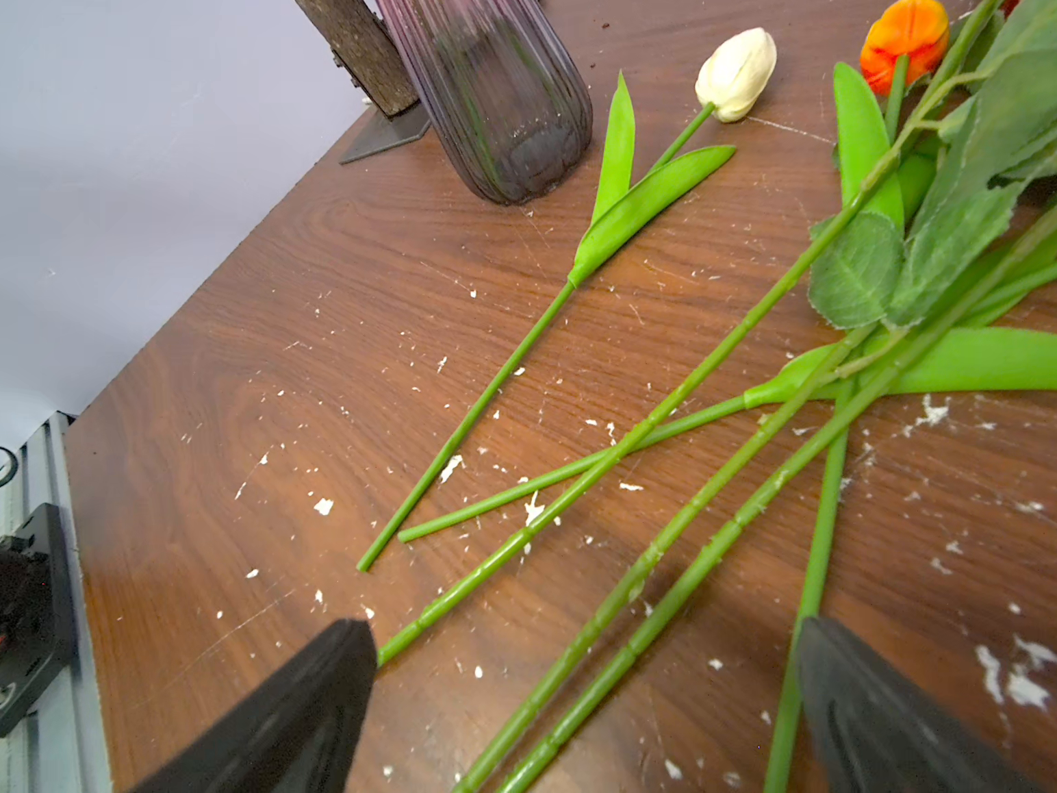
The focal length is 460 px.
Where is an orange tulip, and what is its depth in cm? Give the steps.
Location: (910, 29)
Opposite edges: (885, 11), (923, 75)
Size in pixels = sqrt((923 - 885)^2 + (75 - 11)^2) = 74 px
Actual size ≈ 3.3 cm
Distance = focal length * actual size / size in pixels = 460 * 3.3 / 74 = 20.5 cm
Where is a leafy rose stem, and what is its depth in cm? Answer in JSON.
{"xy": [765, 497], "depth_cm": 15.0}
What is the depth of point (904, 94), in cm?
19.9
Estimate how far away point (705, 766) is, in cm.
12.9
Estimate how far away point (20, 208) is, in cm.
47.9
